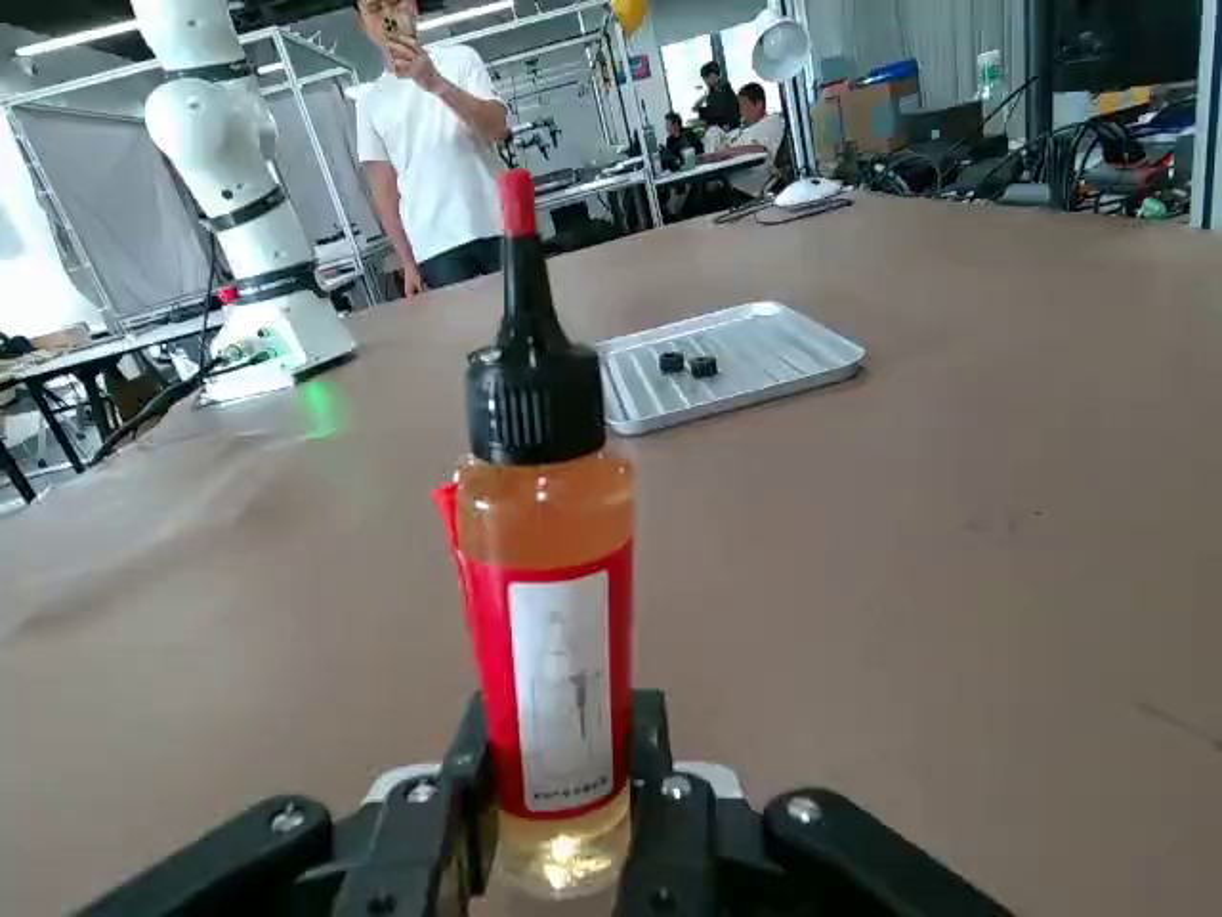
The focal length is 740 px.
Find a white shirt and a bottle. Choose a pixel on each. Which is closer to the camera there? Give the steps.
White shirt: at (430, 153), depth ≈ 225.2 cm
Bottle: at (545, 574), depth ≈ 11.4 cm
Depths: 11.4 < 225.2
Closer: bottle
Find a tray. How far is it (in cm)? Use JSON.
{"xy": [802, 344], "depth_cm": 61.5}
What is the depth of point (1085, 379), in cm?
43.5
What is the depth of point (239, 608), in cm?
42.9
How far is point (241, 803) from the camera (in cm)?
27.6
